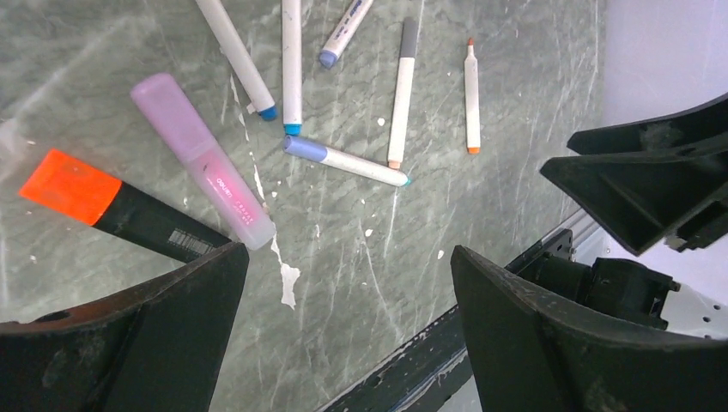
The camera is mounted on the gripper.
<question>Is the closest approach of the TCP's axis to the blue cap @ [301, 148] within 4.8 centimetres?</question>
<answer>No</answer>
<question>From the wrist camera, does the lilac highlighter @ [160, 99] show up left or right of the gripper?</question>
<answer>Left</answer>
<question>How much approach distance remains between the fingertips and the blue cap @ [301, 148]? No need to be exact. Write numbers in words.</question>
<answer>Eleven centimetres</answer>
<question>Tell me the distance from the viewpoint to the lilac highlighter @ [160, 99]. No need to be exact. Write numbers in words.</question>
<answer>Nineteen centimetres</answer>
